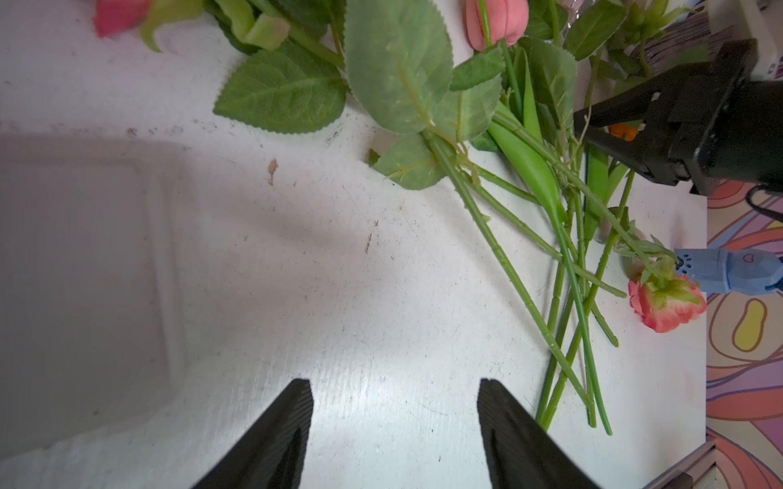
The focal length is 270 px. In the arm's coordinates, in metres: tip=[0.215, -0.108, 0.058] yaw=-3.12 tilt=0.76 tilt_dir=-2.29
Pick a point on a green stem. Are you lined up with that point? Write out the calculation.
Green stem: pixel (436, 143)
Spot straight below the gripper: (340, 354)
Gap right in the picture ≈ 0.035 m
Gap up in the picture ≈ 0.095 m
Picture right, in the arm's axes = (cos(yaw), sin(yaw)) = (cos(-3.12), sin(-3.12)) = (-1.000, -0.022)
Picture up, in the arm's axes = (-sin(yaw), cos(yaw)) = (0.022, -1.000)
Move = gap right × picture right + gap up × picture up = 0.035 × (-1.000, -0.022) + 0.095 × (0.022, -1.000) = (-0.033, -0.096) m
New position = tip + move = (0.215, -0.108) + (-0.033, -0.096) = (0.182, -0.204) m
Length of the move = √((-0.033)² + (-0.096)²) = 0.102 m
Lined up (within 0.02 m)? 0.102 ≥ 0.02, so no
